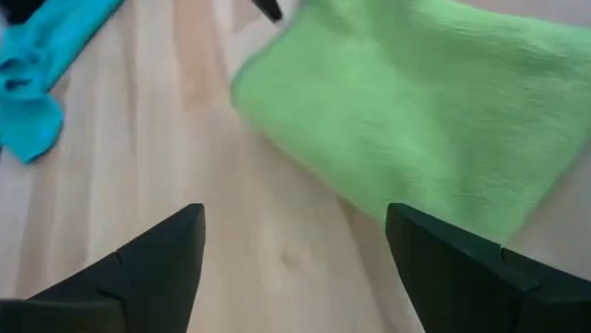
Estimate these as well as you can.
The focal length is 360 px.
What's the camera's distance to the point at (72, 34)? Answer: 37.5 cm.
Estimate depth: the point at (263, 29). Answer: 25.9 cm.
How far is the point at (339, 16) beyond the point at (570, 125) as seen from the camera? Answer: 5.6 cm.
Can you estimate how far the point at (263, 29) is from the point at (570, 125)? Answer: 19.3 cm.
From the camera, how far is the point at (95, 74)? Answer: 33.9 cm.
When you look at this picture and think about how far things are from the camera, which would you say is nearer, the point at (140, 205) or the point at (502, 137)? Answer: The point at (502, 137).
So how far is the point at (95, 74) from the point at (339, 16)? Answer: 26.3 cm.
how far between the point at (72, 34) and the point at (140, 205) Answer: 25.7 cm.
